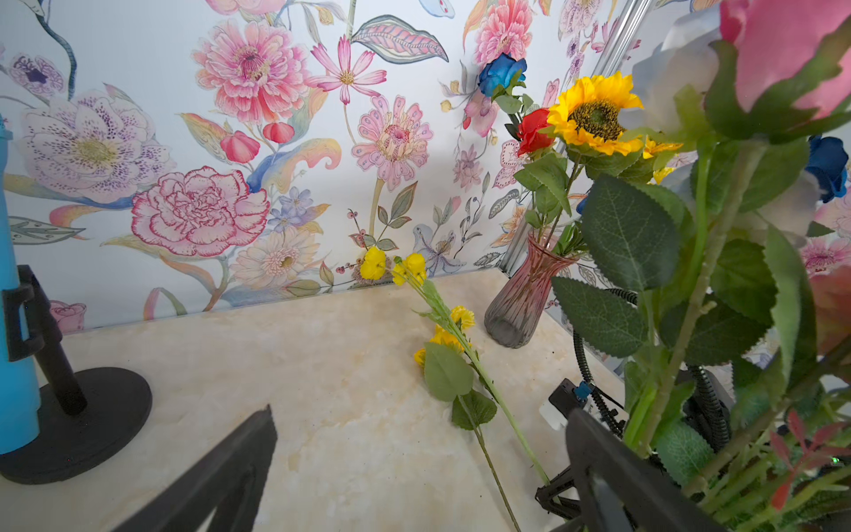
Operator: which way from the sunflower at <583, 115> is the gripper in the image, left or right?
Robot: left
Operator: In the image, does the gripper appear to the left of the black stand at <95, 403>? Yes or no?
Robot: No.
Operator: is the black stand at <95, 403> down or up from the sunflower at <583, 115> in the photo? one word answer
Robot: down
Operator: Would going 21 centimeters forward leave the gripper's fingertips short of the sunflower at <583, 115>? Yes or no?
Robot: Yes.
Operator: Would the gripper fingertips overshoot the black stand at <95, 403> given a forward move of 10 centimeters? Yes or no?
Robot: No.
